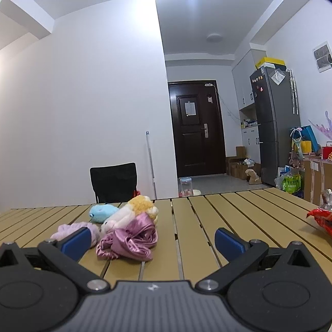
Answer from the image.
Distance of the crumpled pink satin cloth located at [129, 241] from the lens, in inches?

10.9

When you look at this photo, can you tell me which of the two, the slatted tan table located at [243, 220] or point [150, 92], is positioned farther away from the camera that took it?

point [150, 92]

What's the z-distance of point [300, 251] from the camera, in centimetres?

6.8

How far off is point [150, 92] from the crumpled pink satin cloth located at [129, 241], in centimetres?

176.0

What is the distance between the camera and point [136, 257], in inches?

10.6

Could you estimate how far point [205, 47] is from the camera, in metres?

3.497

